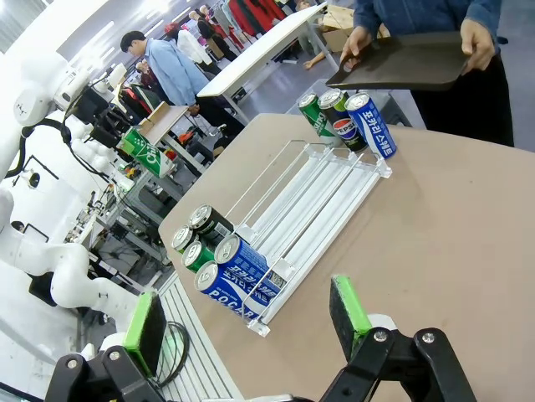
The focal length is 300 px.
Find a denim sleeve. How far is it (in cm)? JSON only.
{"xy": [364, 17], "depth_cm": 69.2}
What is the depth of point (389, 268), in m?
0.425
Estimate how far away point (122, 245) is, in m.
3.106
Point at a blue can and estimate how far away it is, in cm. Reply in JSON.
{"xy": [361, 108], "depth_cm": 49.8}
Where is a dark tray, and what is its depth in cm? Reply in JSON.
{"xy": [426, 62], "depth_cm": 52.5}
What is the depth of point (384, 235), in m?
0.466
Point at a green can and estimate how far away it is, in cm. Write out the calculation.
Pixel: (135, 144)
Opposite edges: (139, 161), (153, 146)
Span in the image = √((153 - 139)² + (161 - 146)²) = 21 px
Physical span ≈ 4.5 cm
Depth = focal length × physical span / span in the image = 300 × 4.5 / 21 = 64.3 cm
